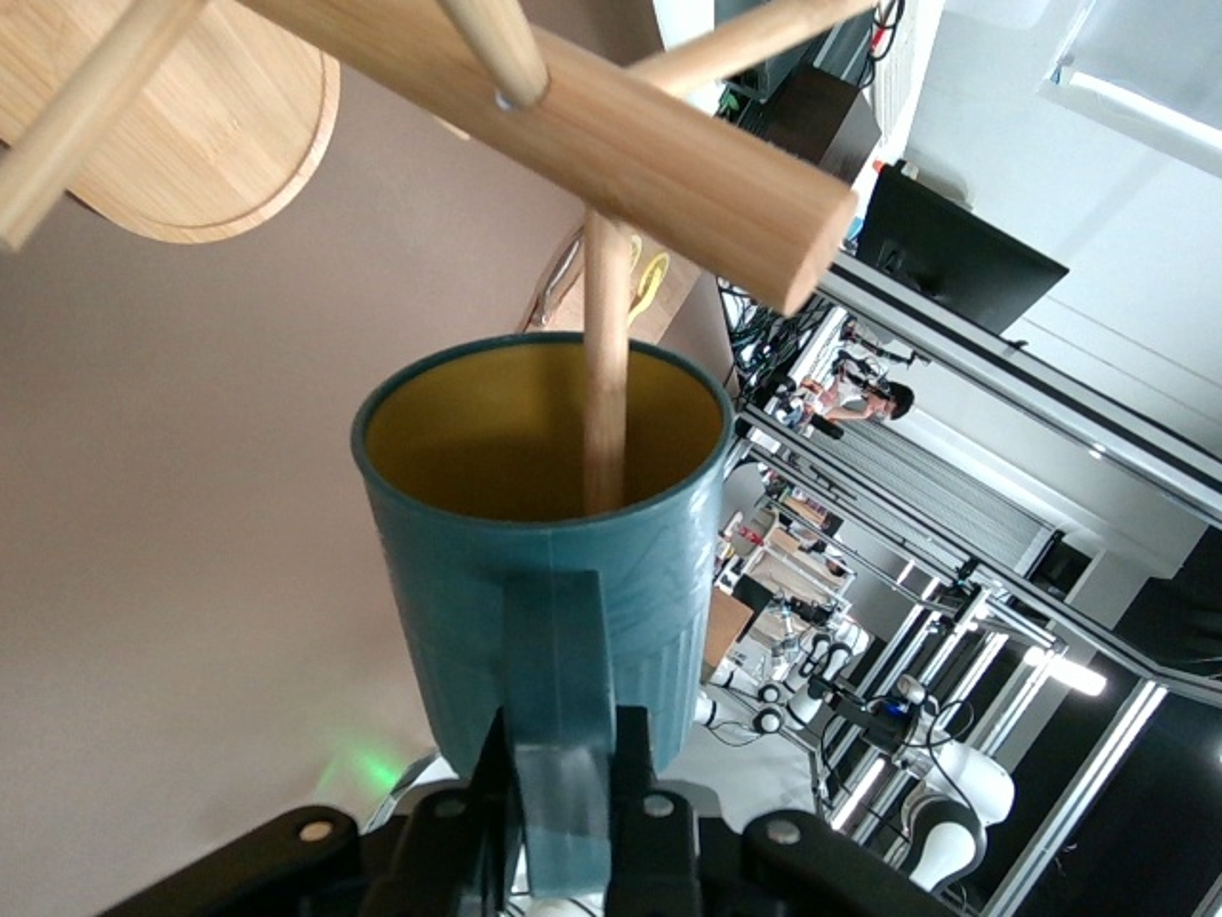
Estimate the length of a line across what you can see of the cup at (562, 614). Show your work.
Physical size ≈ 6.6 cm
Endpoints: (394, 594), (703, 632)
Size in the image = √((703 − 394)² + (632 − 594)²) = 311 px
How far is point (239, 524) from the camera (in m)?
0.51
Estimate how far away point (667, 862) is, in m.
0.10
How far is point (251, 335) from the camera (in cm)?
42.2
